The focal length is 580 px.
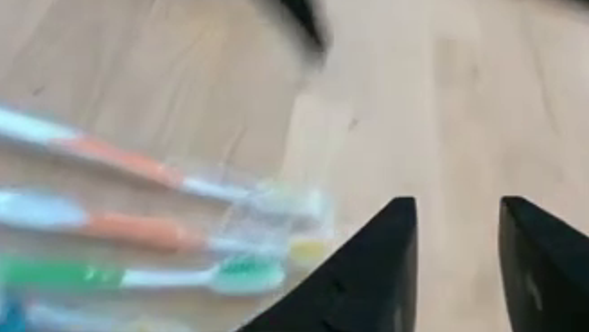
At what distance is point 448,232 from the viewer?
1.013 feet

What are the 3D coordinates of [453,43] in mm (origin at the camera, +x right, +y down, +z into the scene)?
(119, -91, 417)

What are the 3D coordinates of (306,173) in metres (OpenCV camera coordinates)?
(0.008, 0.003, 0.314)

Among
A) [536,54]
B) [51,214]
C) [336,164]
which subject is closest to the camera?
[51,214]

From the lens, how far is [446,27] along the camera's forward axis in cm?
42.6

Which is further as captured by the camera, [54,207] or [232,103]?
[232,103]

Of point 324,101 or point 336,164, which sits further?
point 324,101

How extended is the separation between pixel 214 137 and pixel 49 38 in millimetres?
106

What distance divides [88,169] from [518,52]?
1.032 feet

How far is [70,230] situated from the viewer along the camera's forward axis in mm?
267

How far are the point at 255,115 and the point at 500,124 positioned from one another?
6.41 inches

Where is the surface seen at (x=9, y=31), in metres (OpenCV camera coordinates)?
(-0.147, -0.072, 0.330)

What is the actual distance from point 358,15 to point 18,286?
0.886 ft

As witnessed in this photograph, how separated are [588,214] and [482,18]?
0.618ft

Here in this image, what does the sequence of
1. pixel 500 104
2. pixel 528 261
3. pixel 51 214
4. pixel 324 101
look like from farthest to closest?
pixel 500 104, pixel 324 101, pixel 51 214, pixel 528 261

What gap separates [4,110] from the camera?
11.66 inches

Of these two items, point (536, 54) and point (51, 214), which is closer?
point (51, 214)

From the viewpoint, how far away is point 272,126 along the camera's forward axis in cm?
32.9

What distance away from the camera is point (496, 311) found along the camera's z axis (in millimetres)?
285

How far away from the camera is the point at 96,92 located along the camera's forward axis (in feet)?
1.041

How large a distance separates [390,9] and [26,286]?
296 mm

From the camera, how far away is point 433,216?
0.314 m

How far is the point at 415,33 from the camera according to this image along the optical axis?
413mm
